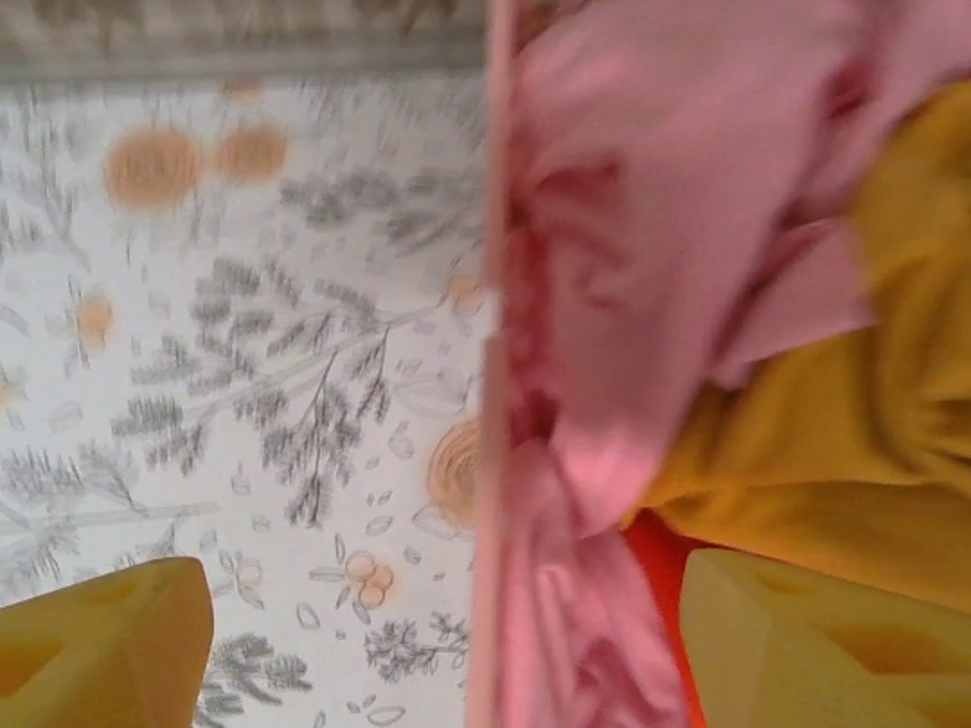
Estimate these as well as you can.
Give the pixel coordinates of an orange-yellow shirt. (919,322)
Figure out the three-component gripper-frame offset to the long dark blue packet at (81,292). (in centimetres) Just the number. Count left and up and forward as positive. Not found
